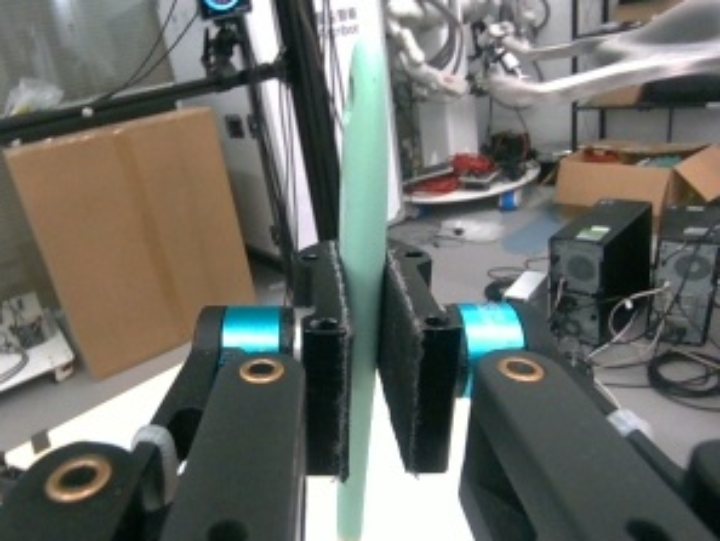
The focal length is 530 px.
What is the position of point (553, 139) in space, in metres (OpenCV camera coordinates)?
(1.245, -0.853, 3.562)

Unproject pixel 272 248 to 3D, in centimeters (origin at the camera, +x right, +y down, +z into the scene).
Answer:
(-43.9, -10.9, 259.0)

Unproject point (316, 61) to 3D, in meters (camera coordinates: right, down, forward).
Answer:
(-0.126, -0.589, 1.474)

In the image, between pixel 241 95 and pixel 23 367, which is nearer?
pixel 23 367

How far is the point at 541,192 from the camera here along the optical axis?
10.952ft

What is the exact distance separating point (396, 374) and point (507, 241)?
2.77m

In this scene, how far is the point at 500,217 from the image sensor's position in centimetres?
307.0

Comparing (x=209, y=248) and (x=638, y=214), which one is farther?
(x=209, y=248)

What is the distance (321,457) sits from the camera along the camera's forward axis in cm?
8.3

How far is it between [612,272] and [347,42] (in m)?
1.51

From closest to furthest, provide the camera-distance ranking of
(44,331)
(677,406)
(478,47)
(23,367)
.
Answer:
(677,406), (23,367), (44,331), (478,47)

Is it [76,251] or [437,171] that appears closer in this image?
[76,251]

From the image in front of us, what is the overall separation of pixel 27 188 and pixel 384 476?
1739 mm

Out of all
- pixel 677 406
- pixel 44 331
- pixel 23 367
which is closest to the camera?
pixel 677 406

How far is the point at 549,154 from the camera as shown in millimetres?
3439

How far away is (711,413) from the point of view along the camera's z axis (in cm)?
147.7

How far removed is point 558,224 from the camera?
2.86 meters

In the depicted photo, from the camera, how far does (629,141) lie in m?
3.08

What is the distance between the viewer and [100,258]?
1904mm

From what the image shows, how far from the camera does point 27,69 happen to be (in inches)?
93.87

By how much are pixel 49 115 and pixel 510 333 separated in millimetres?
1299

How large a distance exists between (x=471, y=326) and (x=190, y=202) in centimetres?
212.4

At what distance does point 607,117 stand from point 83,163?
9.400 feet
